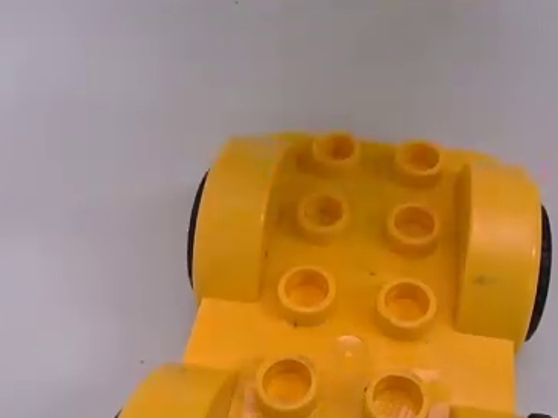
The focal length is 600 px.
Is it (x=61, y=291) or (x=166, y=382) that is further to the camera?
(x=61, y=291)

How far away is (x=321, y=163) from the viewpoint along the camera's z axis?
0.111 metres

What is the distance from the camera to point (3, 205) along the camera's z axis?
6.15 inches

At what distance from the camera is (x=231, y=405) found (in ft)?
0.284

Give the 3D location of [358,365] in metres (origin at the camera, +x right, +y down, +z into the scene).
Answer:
(0.012, 0.025, 0.091)

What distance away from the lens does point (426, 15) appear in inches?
7.53

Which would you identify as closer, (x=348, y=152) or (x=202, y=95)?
(x=348, y=152)

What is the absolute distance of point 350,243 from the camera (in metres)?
0.104

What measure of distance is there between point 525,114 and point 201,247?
0.103 m

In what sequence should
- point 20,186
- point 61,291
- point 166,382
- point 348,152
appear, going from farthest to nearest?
1. point 20,186
2. point 61,291
3. point 348,152
4. point 166,382

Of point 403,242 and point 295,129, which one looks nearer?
point 403,242

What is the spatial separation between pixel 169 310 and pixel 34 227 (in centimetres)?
4.5

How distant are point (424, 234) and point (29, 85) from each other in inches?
5.43

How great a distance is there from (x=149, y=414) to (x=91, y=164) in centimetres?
10.0

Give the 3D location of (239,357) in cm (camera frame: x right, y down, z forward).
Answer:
(-0.6, 2.4, 9.4)

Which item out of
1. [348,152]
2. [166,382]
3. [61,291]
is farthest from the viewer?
[61,291]

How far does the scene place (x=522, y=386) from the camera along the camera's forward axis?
108 mm

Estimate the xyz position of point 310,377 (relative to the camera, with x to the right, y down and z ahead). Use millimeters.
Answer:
(5, 25, 87)

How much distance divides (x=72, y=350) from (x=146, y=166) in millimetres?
53

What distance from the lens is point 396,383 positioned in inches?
3.40

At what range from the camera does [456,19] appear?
189 mm

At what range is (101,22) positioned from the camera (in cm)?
20.6

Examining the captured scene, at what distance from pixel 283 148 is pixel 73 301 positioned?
0.201 feet
